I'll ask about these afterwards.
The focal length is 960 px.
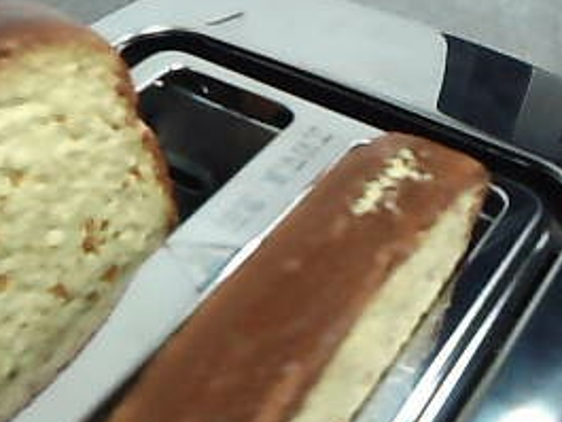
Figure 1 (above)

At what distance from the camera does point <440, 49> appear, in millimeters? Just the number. 249
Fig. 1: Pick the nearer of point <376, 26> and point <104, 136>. point <104, 136>
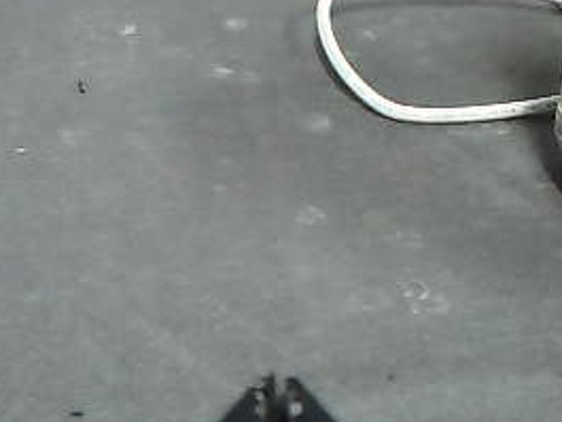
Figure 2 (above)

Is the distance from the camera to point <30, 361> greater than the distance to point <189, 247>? No.
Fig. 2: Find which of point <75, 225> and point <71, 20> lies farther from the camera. point <71, 20>
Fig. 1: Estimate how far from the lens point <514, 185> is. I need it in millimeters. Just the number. 208
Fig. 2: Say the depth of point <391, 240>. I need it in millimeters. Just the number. 389
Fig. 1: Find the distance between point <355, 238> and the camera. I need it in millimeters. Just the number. 132
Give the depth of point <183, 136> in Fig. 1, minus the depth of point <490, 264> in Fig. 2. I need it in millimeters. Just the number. -134
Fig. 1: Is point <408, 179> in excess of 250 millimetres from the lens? No.
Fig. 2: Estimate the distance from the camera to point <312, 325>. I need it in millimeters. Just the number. 343
